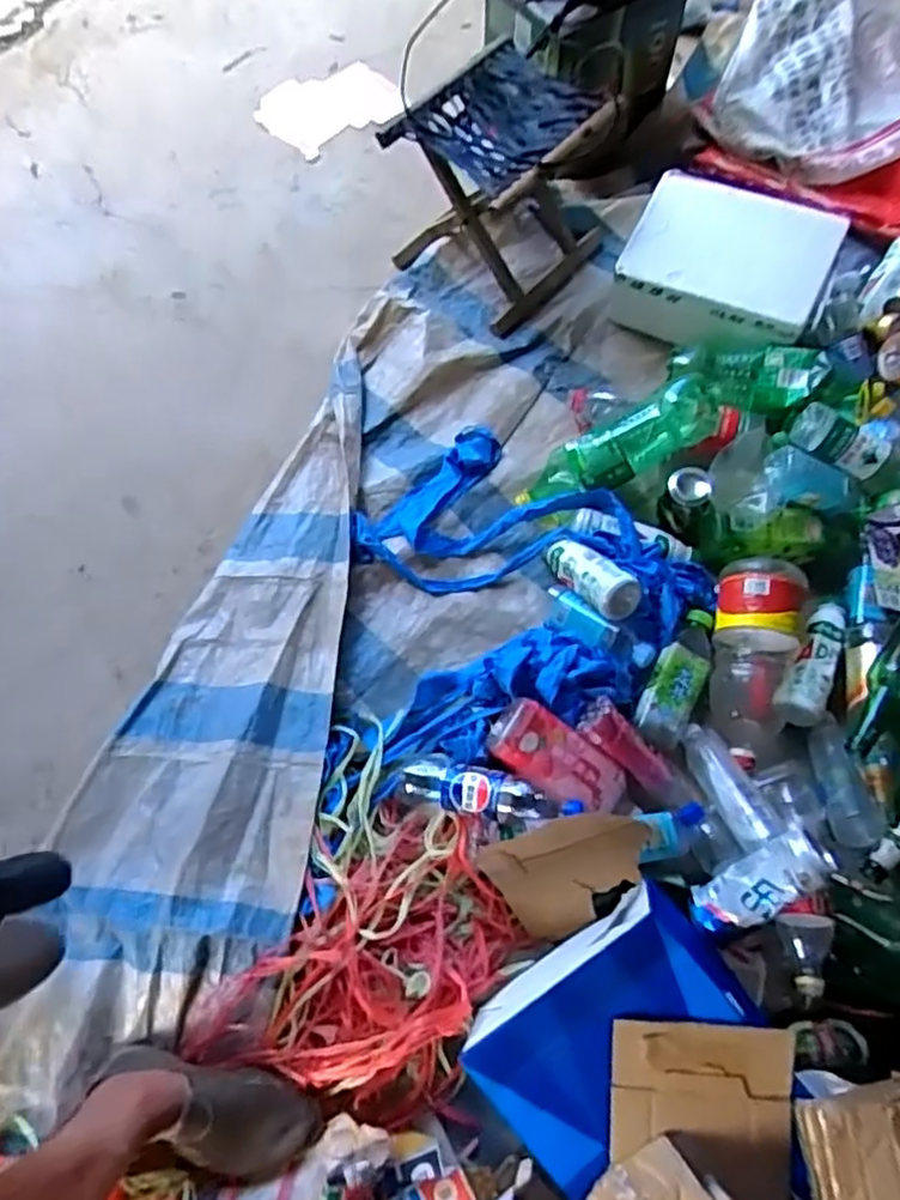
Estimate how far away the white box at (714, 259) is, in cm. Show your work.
Endpoints: (625, 243), (818, 298)
Real span: about 34.5 cm
Span in pixels = sqrt((818 - 625)^2 + (298 - 243)^2) = 201 px
Focal length: about 750 px
Distance = focal length * real span / span in pixels = 750 * 34.5 / 201 = 128.7 cm
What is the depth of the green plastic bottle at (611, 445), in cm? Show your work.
Endpoints: (526, 500), (713, 390)
Real span: about 34.7 cm
Span in pixels = sqrt((713 - 526)^2 + (500 - 390)^2) = 217 px
Distance = focal length * real span / span in pixels = 750 * 34.7 / 217 = 119.9 cm
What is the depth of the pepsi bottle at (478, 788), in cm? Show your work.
Endpoints: (400, 771), (582, 812)
Real span: about 24.3 cm
Span in pixels = sqrt((582 - 400)^2 + (812 - 771)^2) = 187 px
Distance = focal length * real span / span in pixels = 750 * 24.3 / 187 = 97.5 cm
